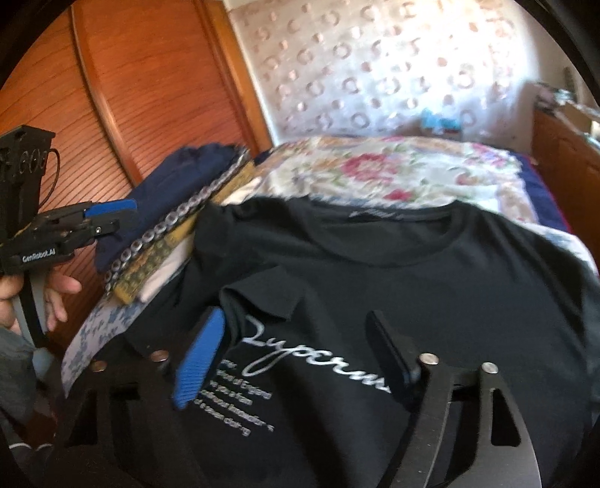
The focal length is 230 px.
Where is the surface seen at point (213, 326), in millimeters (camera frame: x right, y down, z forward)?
(-36, 34, 94)

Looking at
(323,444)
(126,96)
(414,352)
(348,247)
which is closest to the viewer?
(414,352)

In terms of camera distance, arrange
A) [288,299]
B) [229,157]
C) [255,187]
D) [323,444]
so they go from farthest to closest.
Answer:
[255,187], [229,157], [288,299], [323,444]

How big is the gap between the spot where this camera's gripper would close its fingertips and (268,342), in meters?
0.056

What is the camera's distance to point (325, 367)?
140 millimetres

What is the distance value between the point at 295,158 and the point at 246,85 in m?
1.229

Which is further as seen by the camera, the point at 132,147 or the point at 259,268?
the point at 132,147

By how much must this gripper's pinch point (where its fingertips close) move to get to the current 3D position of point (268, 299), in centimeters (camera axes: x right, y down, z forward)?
(-2.3, 0.6, 6.1)

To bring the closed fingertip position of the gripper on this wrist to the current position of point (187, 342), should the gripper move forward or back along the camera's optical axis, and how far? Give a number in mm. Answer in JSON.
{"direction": "back", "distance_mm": 52}

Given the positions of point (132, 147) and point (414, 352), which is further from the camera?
point (132, 147)

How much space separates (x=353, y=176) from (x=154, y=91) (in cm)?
90.6

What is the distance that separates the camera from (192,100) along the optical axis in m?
0.816

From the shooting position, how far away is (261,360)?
0.519 feet

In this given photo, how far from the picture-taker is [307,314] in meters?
0.175

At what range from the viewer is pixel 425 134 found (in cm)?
132.7

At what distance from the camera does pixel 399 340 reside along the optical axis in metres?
0.078

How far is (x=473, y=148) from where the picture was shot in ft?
2.619

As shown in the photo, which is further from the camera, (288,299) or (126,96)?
(126,96)

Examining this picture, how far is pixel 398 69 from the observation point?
3.893 ft

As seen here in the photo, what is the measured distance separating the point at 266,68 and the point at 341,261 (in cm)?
213.5

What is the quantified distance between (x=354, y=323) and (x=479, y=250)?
137 millimetres

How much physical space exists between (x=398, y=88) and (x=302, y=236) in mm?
1772

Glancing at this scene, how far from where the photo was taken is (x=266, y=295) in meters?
0.193

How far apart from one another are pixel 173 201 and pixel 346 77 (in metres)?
1.808

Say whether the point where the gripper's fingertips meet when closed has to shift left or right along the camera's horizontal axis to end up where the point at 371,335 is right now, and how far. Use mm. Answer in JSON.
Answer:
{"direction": "right", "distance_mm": 33}

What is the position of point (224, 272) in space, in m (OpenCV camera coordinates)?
(-0.074, 0.025, 0.237)

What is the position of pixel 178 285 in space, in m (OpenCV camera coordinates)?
(-0.130, 0.041, 0.235)
